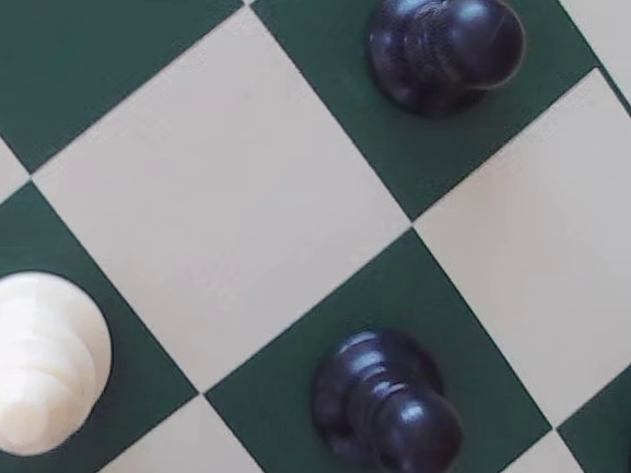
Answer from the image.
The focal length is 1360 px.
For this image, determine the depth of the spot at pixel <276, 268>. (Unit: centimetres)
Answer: 18.6 cm
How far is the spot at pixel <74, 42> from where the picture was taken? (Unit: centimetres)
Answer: 18.0 cm
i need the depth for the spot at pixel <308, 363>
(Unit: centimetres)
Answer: 18.8 cm
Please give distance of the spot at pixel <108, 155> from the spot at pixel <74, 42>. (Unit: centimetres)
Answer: 1.6 cm
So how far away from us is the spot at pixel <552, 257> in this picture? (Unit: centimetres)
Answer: 19.3 cm
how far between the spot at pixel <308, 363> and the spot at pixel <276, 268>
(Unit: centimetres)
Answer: 1.4 cm
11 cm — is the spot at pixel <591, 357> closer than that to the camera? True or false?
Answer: False
